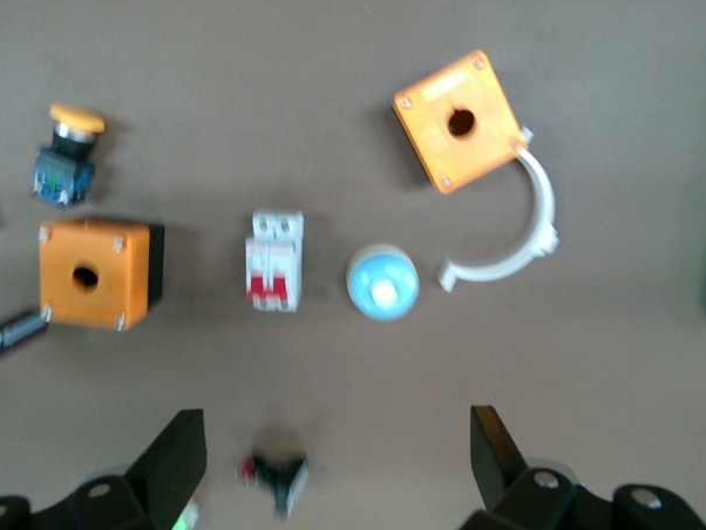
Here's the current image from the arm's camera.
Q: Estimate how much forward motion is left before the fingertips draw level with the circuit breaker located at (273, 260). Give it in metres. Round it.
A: 0.19
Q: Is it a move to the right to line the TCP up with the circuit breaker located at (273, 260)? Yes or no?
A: No
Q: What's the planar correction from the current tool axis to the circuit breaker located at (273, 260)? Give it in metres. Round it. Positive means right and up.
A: (-0.06, 0.03)
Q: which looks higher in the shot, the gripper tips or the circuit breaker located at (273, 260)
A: The circuit breaker located at (273, 260)
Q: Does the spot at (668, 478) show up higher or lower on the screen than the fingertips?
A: Lower
